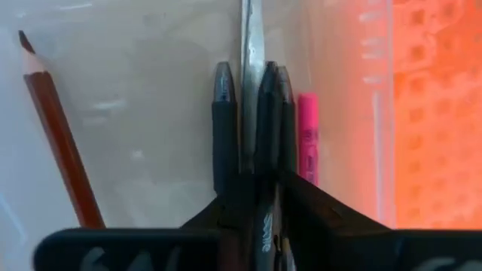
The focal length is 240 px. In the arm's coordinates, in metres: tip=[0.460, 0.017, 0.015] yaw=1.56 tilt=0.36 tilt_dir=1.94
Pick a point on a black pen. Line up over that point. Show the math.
Black pen: at (268, 102)
Spot straight below the gripper: (265, 177)
Error right in the image ≈ -0.003 m
Error up in the image ≈ 0.034 m
Image right, in the arm's axes = (cos(yaw), sin(yaw)) = (cos(1.56), sin(1.56)) = (0.011, 1.000)
Image up, in the arm's axes = (-sin(yaw), cos(yaw)) = (-1.000, 0.011)
Move = error right × image right + error up × image up = -0.003 × (0.011, 1.000) + 0.034 × (-1.000, 0.011) = (-0.034, -0.003) m
Target = tip + move = (0.460, 0.017) + (-0.034, -0.003) = (0.426, 0.014) m
Distance to move = √((-0.034)² + (-0.003)²) = 0.034 m
Lined up before moving (within 0.02 m)? 0.034 ≥ 0.02, so no
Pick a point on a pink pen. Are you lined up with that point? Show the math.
Pink pen: at (306, 135)
Spot straight below the gripper: (265, 177)
Error right in the image ≈ 0.017 m
Error up in the image ≈ 0.019 m
Image right, in the arm's axes = (cos(yaw), sin(yaw)) = (cos(1.56), sin(1.56)) = (0.011, 1.000)
Image up, in the arm's axes = (-sin(yaw), cos(yaw)) = (-1.000, 0.011)
Move = error right × image right + error up × image up = 0.017 × (0.011, 1.000) + 0.019 × (-1.000, 0.011) = (-0.019, 0.017) m
Target = tip + move = (0.460, 0.017) + (-0.019, 0.017) = (0.441, 0.034) m
Distance to move = √((-0.019)² + 0.017²) = 0.025 m
Lined up (within 0.02 m)? 0.025 ≥ 0.02, so no
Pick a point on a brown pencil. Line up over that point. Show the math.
Brown pencil: at (62, 139)
Spot straight below the gripper: (265, 177)
Error right in the image ≈ -0.076 m
Error up in the image ≈ 0.021 m
Image right, in the arm's axes = (cos(yaw), sin(yaw)) = (cos(1.56), sin(1.56)) = (0.011, 1.000)
Image up, in the arm's axes = (-sin(yaw), cos(yaw)) = (-1.000, 0.011)
Move = error right × image right + error up × image up = -0.076 × (0.011, 1.000) + 0.021 × (-1.000, 0.011) = (-0.022, -0.076) m
Target = tip + move = (0.460, 0.017) + (-0.022, -0.076) = (0.438, -0.059) m
Distance to move = √((-0.022)² + (-0.076)²) = 0.079 m
Lined up before moving (within 0.02 m)? 0.079 ≥ 0.02, so no
